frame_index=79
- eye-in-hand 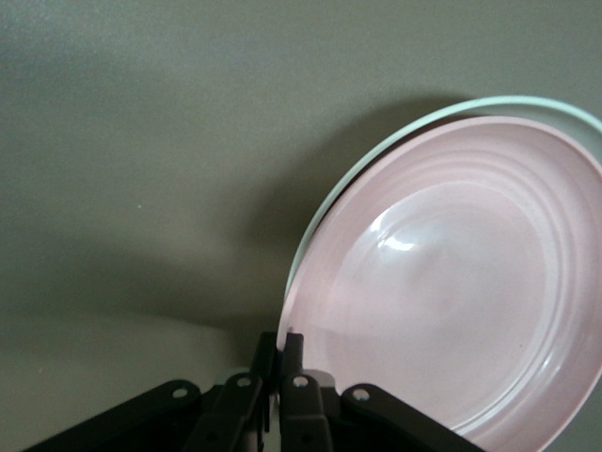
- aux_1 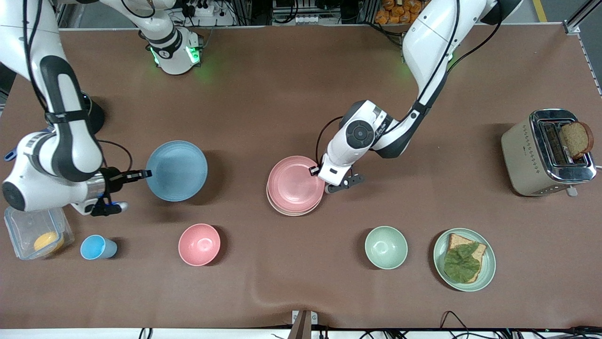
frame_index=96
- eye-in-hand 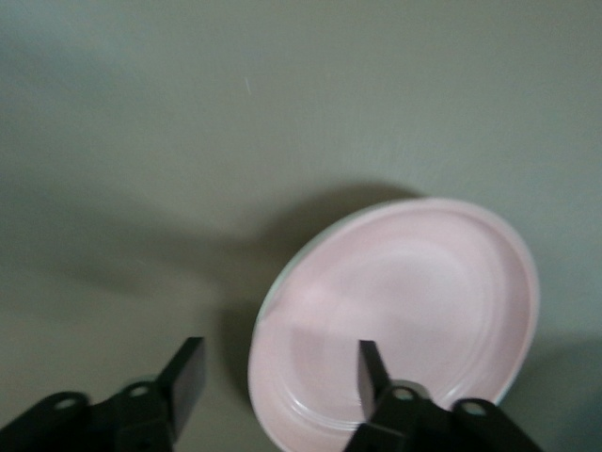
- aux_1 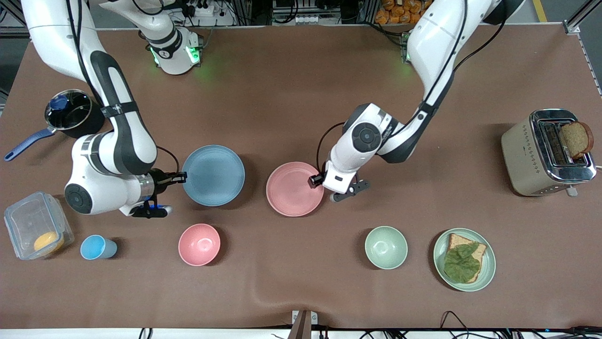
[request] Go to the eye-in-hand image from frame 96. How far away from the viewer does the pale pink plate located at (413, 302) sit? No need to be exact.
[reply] 241 mm.
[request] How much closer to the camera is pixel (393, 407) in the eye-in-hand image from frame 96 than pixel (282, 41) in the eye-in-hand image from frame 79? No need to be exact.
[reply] 51 mm.
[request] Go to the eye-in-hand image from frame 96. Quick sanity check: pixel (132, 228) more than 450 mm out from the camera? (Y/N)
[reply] N.
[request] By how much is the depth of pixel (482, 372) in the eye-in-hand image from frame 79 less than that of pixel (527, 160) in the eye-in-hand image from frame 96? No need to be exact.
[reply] 42 mm.
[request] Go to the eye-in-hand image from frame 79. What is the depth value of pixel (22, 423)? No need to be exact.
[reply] 184 mm.
